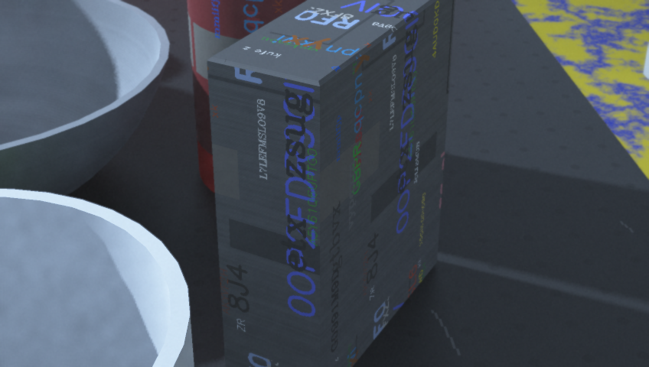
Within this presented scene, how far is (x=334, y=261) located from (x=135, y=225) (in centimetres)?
7.1

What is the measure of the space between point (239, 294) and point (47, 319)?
60 millimetres

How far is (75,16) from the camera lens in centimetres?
39.1

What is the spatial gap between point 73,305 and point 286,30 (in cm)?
8.3

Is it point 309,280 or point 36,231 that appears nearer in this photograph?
point 36,231

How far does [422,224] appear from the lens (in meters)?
0.290

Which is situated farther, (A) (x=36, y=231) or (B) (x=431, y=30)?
(B) (x=431, y=30)

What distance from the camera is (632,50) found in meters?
2.217

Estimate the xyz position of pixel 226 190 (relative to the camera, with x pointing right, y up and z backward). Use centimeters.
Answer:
(-2.3, -0.2, -23.8)

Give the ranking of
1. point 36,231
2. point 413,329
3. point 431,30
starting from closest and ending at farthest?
1. point 36,231
2. point 431,30
3. point 413,329

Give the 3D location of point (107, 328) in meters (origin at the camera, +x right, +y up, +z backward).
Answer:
(-0.043, -0.028, -0.197)

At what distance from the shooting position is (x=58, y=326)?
0.665 ft

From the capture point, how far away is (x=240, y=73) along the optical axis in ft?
0.721

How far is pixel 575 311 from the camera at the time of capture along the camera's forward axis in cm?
29.1

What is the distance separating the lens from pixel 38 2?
0.395 metres

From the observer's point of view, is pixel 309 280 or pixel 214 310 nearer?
pixel 309 280

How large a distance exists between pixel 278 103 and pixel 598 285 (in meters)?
0.134

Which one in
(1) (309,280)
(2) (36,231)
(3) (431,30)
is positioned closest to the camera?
(2) (36,231)

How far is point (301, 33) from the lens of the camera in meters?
0.235

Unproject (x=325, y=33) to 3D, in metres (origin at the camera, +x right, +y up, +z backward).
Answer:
(0.000, 0.035, -0.235)

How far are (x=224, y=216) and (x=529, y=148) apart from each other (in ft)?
0.567

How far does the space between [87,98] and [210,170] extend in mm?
67

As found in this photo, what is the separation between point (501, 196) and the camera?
348mm
